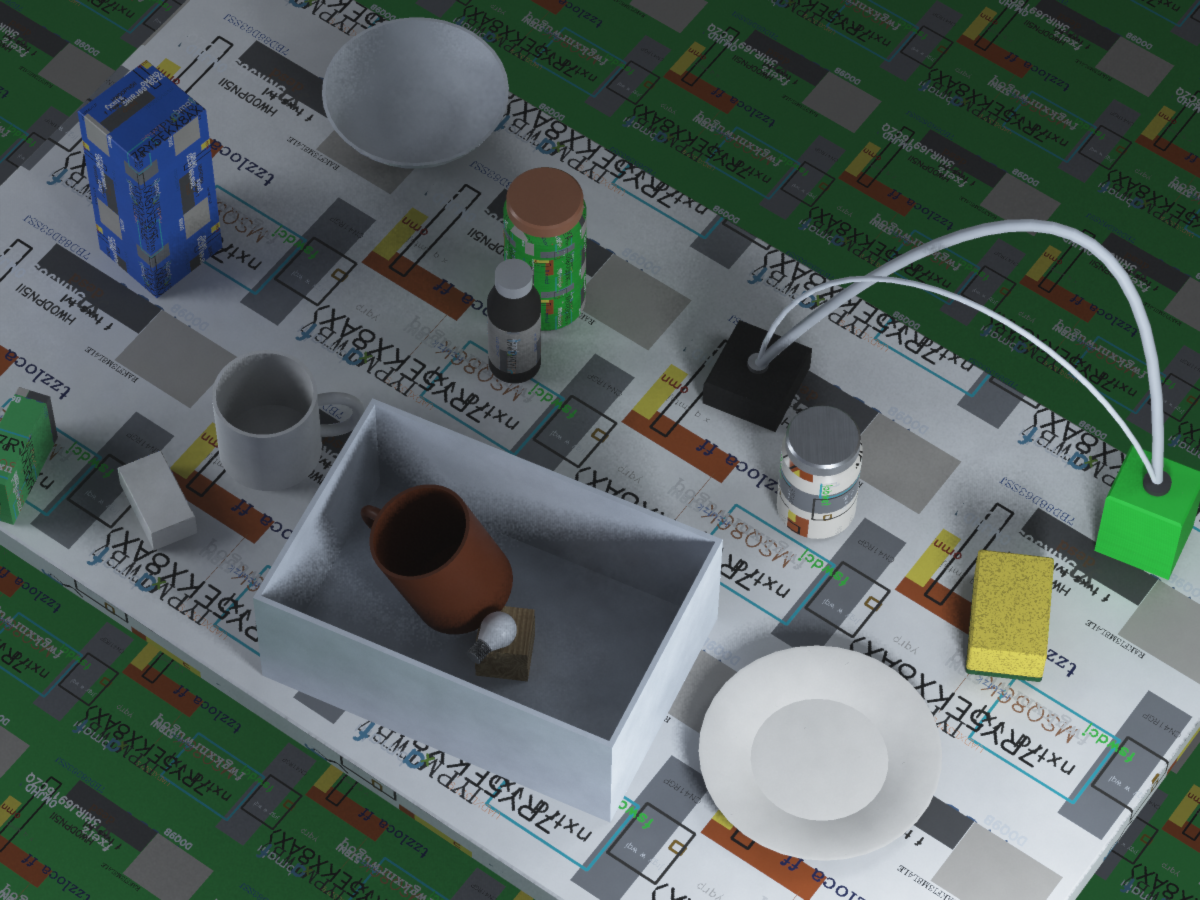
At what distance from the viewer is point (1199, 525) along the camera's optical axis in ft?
10.672

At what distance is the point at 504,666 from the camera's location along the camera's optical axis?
3.151 meters

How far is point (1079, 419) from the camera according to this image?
4.362 metres

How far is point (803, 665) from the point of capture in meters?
3.165

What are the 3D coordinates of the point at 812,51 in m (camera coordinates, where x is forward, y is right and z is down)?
(4.627, 0.242, -0.455)

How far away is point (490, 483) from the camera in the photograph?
10.440 feet

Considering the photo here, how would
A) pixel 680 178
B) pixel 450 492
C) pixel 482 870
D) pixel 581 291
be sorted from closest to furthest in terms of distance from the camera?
pixel 450 492 < pixel 581 291 < pixel 482 870 < pixel 680 178

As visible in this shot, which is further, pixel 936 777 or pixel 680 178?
pixel 680 178

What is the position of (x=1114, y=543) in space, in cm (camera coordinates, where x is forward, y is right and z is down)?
(321.6, 40.8, 7.4)

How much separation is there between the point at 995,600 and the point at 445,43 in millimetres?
711

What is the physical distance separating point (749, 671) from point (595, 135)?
1.502 metres

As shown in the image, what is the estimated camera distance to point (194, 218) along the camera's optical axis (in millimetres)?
3324

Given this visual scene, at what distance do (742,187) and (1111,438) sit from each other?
0.511 metres

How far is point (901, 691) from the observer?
124.06 inches

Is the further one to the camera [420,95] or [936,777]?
[420,95]

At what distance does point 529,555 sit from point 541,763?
0.712ft

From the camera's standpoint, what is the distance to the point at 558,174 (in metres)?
3.251
